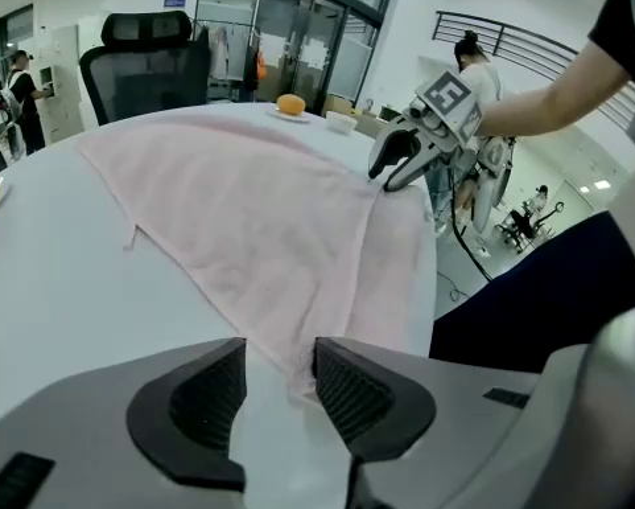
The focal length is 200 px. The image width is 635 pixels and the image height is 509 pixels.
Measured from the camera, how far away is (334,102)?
3.266m

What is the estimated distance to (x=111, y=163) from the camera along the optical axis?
0.569 feet

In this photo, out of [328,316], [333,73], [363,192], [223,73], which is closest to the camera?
[328,316]

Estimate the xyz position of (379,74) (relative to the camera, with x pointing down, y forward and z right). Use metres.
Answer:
(-3.739, 3.287, 1.487)

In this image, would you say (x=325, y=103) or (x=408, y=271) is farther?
(x=325, y=103)

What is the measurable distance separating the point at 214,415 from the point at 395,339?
0.460ft

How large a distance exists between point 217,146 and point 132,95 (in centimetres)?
64.9

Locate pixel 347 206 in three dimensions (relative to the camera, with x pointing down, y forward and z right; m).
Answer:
(-0.062, 0.258, 0.041)

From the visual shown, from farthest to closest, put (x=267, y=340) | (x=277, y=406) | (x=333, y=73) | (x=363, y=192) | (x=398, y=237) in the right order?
(x=333, y=73)
(x=363, y=192)
(x=398, y=237)
(x=267, y=340)
(x=277, y=406)

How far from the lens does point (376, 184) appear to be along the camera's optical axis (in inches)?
13.40

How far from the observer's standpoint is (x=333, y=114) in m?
0.548

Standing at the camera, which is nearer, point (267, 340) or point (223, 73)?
point (267, 340)

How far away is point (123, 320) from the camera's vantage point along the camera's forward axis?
0.093 meters

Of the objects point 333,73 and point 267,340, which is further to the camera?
point 333,73

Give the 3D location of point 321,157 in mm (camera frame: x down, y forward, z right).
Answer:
(-180, 351, 11)

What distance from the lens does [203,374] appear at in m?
0.068

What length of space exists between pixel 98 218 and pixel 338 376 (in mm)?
248

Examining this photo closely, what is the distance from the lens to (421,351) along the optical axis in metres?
0.159

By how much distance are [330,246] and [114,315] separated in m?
0.192

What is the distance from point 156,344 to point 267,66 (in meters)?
4.140

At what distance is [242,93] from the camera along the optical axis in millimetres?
2624

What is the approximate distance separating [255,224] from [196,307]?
0.316ft

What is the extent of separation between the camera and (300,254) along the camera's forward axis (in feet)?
0.591
